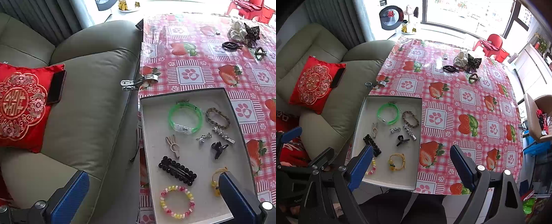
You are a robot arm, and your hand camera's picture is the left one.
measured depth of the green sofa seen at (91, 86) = 22.1 inches
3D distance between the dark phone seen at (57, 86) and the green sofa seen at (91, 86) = 6.9 inches
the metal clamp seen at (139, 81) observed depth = 16.9 inches
